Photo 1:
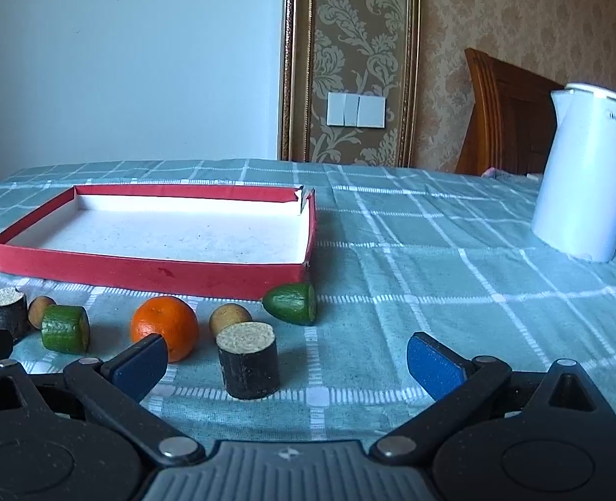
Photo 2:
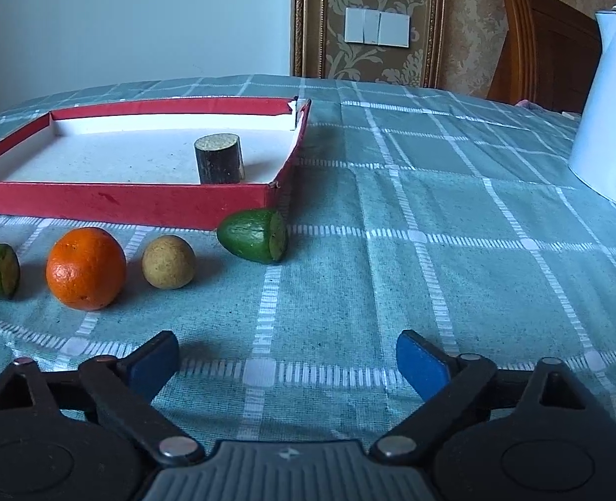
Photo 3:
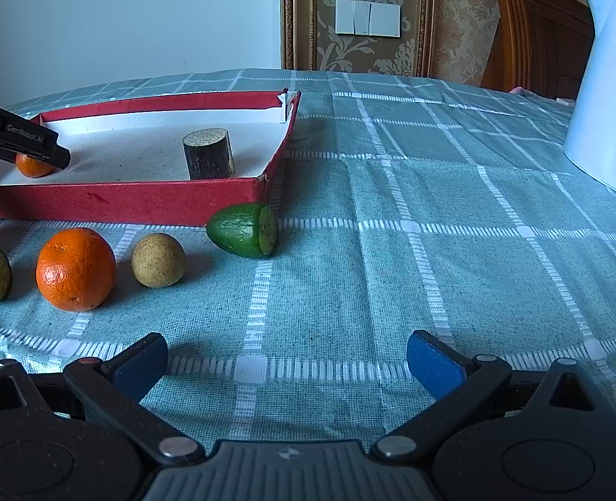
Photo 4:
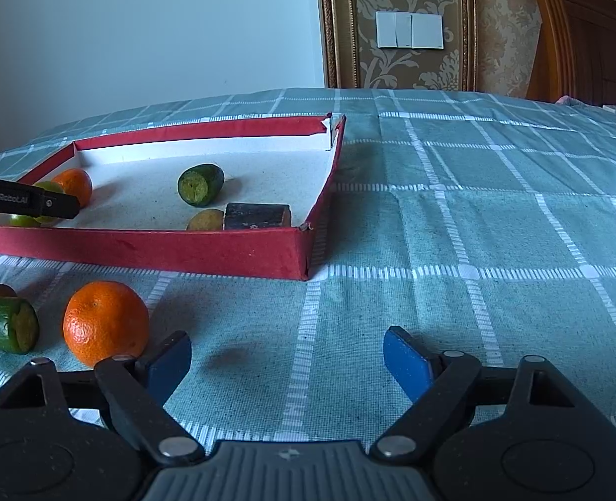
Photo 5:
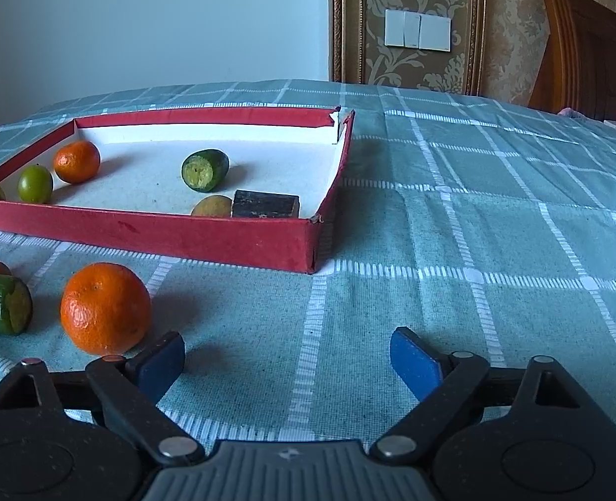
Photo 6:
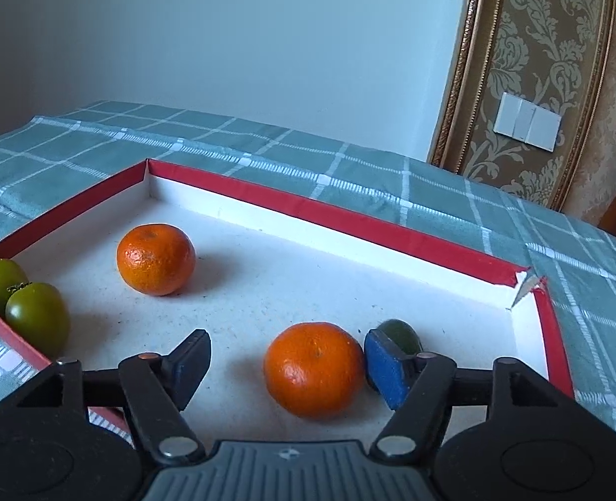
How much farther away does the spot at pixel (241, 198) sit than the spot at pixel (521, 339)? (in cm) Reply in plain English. From the camera, the spot at pixel (241, 198) is more distant than the spot at pixel (521, 339) by 6.0 centimetres.
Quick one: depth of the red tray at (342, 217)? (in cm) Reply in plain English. The depth of the red tray at (342, 217) is 26.3 centimetres.
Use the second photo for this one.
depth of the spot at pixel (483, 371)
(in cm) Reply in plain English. Relative to the camera, the spot at pixel (483, 371) sits at a depth of 8.2 centimetres.
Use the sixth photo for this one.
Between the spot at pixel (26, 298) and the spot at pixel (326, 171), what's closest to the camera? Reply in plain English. Between the spot at pixel (26, 298) and the spot at pixel (326, 171), the one that comes first in depth is the spot at pixel (26, 298).
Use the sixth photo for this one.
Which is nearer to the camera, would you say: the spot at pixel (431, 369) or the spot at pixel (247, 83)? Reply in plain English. For the spot at pixel (431, 369) versus the spot at pixel (247, 83), closer to the camera is the spot at pixel (431, 369).
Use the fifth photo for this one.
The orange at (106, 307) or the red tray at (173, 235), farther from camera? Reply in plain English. Given the orange at (106, 307) and the red tray at (173, 235), the farther one from the lens is the red tray.
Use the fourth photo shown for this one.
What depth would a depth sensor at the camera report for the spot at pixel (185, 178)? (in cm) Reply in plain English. Relative to the camera, the spot at pixel (185, 178) sits at a depth of 27.2 centimetres.
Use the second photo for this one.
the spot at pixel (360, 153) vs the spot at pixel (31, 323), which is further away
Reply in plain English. Looking at the spot at pixel (360, 153) and the spot at pixel (31, 323), the one further back is the spot at pixel (360, 153).
